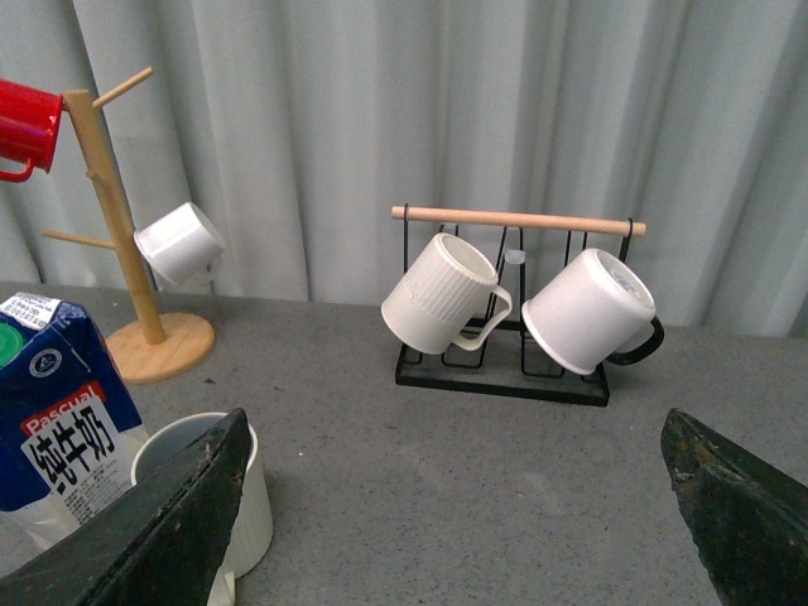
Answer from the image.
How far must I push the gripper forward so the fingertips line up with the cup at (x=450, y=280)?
33.3 centimetres

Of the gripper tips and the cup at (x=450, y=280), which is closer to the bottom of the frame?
the gripper tips

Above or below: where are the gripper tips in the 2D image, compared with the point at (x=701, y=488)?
above

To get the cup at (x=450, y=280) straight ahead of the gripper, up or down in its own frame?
down

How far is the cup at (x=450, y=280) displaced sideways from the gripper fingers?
3.2 centimetres right

